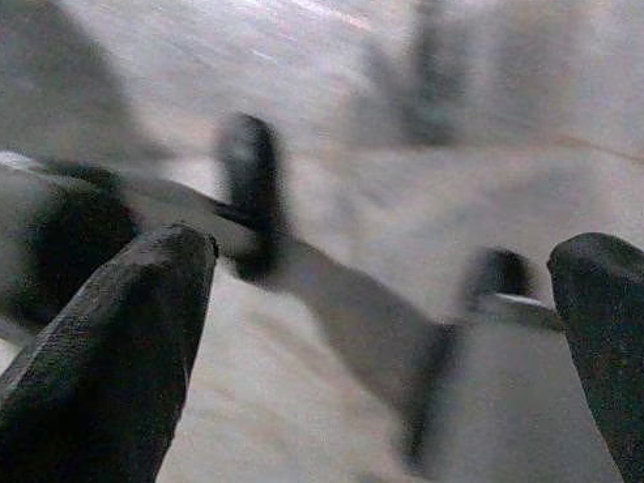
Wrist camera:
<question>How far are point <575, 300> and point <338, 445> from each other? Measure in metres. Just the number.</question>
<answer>0.600</answer>
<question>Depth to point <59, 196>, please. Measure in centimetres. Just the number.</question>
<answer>28.7</answer>
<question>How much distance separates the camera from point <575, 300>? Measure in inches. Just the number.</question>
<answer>3.7</answer>
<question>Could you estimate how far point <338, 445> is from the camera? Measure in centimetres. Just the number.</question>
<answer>64.4</answer>
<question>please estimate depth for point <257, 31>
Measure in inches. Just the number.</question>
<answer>22.4</answer>
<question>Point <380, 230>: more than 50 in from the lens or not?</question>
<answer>no</answer>
